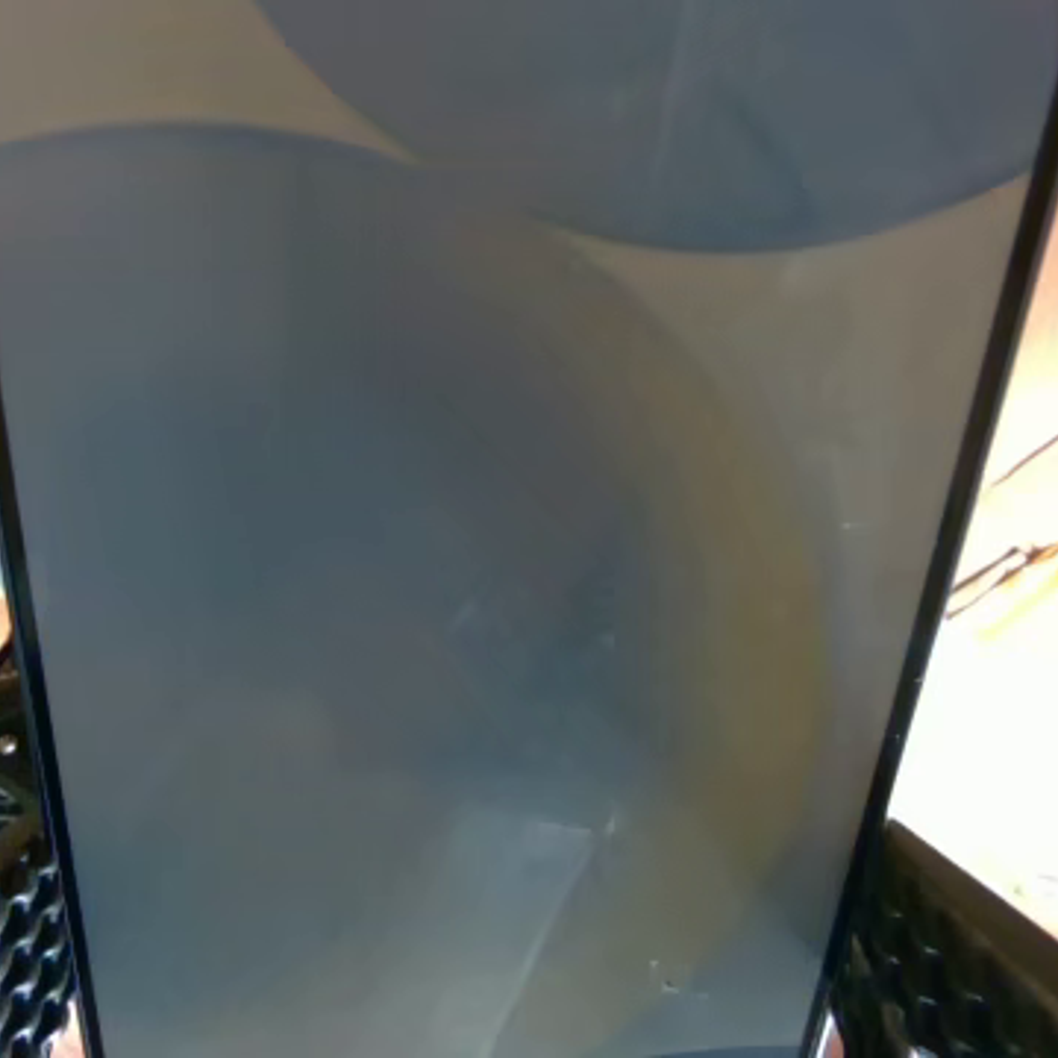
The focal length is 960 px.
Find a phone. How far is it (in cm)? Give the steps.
Pixel: (495, 298)
Endpoints: (1, 529), (959, 529)
Size in pixels = 959 - 1 = 958 px
Real size ≈ 7.5 cm
Depth = focal length · real size / size in pixels = 960 · 7.5 / 958 = 7.5 cm
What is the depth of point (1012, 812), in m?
1.116
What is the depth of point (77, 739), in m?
0.082
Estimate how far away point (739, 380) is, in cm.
7.0
